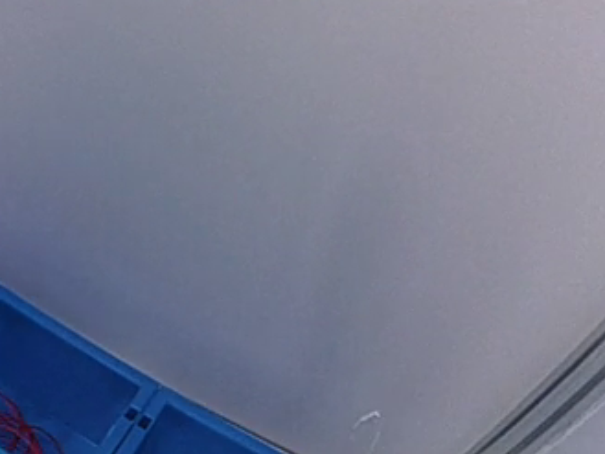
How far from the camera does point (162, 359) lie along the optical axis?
0.57 meters

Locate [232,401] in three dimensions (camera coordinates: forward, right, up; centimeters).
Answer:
(58.1, -6.4, -16.5)

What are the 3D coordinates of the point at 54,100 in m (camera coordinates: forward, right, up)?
(0.452, -0.187, 0.098)

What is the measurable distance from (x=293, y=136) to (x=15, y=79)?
22.4 cm

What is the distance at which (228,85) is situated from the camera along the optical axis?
0.41 m

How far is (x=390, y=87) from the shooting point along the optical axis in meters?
0.39

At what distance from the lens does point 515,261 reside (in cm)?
43.0

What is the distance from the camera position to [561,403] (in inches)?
17.76

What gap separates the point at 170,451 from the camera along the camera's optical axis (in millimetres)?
469

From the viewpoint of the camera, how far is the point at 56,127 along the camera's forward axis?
46.5 centimetres

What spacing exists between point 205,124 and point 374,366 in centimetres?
23.8

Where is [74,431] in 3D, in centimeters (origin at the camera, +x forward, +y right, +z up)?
(49.8, -19.1, -17.6)

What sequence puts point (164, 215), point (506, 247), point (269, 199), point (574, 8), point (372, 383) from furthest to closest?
point (372, 383), point (164, 215), point (269, 199), point (506, 247), point (574, 8)

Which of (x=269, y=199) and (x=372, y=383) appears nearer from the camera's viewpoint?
(x=269, y=199)

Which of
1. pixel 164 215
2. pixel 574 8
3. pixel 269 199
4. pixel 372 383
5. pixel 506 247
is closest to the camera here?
pixel 574 8

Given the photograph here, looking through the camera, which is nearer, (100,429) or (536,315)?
(536,315)

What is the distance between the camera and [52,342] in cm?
45.1

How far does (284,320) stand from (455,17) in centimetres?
27.3

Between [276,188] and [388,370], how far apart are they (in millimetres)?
181

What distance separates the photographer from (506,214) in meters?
0.41

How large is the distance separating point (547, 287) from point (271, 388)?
25.8cm

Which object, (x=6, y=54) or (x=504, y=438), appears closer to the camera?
(x=6, y=54)

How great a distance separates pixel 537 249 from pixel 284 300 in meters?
0.20
